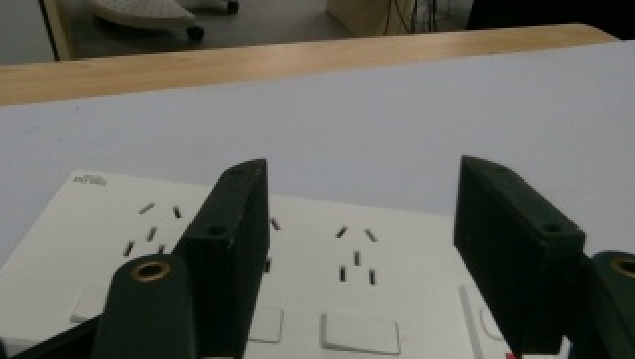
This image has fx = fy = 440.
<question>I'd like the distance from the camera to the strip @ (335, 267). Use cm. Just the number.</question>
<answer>18.6</answer>
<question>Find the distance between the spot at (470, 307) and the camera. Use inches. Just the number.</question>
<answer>7.1</answer>
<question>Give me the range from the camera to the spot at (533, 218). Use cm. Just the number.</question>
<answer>7.7</answer>
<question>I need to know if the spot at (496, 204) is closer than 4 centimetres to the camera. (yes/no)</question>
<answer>No</answer>
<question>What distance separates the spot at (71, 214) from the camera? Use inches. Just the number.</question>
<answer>7.4</answer>
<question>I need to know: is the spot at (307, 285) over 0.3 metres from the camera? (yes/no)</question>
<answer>No</answer>
